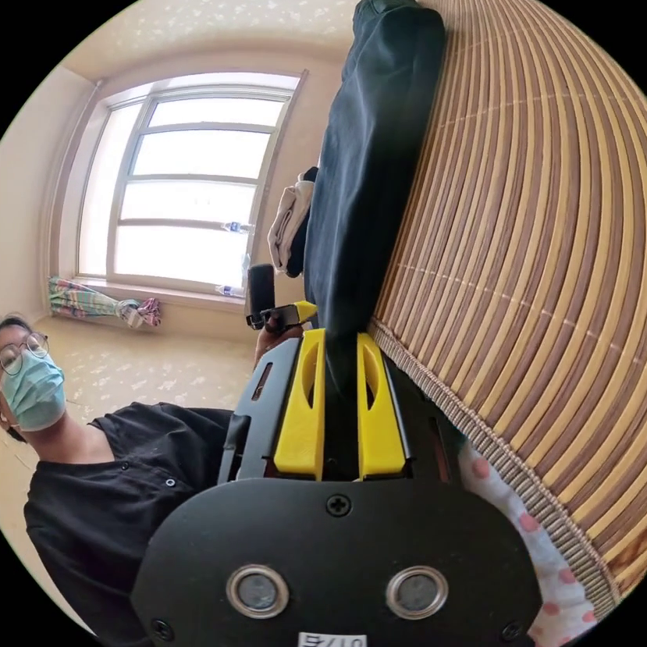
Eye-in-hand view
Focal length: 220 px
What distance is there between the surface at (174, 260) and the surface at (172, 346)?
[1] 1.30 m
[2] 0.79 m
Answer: [2] 0.79 m
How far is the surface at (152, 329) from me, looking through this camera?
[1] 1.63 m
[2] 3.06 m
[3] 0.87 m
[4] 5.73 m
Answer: [1] 1.63 m
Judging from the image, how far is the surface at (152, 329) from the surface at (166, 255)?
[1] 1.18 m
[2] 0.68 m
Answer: [2] 0.68 m
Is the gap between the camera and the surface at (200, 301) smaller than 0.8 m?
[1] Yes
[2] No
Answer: [2] No
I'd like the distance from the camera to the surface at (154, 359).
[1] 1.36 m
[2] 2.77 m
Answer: [1] 1.36 m
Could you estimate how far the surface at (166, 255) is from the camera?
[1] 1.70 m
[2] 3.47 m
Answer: [1] 1.70 m
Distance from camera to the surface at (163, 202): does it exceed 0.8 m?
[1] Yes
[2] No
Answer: [1] Yes
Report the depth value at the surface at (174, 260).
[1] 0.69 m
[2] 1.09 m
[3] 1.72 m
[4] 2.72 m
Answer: [3] 1.72 m
